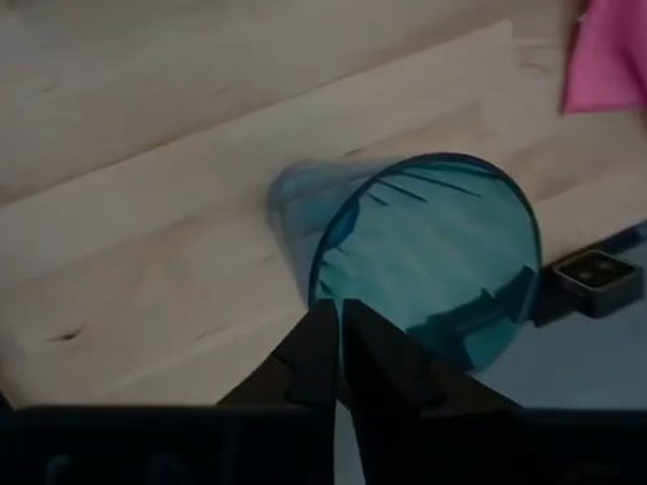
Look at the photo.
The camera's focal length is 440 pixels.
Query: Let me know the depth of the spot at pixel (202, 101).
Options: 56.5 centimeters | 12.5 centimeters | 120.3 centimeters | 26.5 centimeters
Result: 26.5 centimeters
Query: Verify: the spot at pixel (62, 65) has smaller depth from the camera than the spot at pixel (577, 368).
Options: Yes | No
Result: Yes
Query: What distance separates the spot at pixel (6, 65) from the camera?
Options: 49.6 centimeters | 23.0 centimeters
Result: 23.0 centimeters
